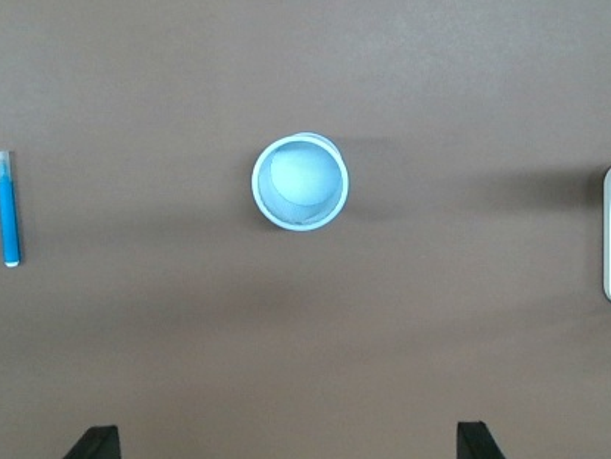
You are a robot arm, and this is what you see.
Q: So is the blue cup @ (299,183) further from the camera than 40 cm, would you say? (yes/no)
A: yes
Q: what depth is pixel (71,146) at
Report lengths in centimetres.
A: 64.0 cm
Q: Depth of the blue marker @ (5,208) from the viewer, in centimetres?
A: 65.1 cm
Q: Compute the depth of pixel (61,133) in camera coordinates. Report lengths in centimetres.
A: 63.8 cm
